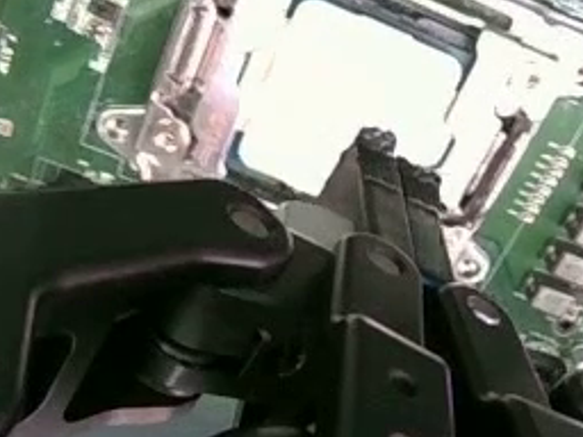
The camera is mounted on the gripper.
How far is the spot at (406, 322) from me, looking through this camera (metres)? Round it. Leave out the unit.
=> 0.11
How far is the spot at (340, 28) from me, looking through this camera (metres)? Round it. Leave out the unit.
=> 0.19
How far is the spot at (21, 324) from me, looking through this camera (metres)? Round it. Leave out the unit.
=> 0.08
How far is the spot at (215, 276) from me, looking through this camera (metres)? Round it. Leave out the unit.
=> 0.10
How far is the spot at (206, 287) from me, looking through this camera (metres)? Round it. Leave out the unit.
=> 0.10
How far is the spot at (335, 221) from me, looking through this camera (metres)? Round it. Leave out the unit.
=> 0.14
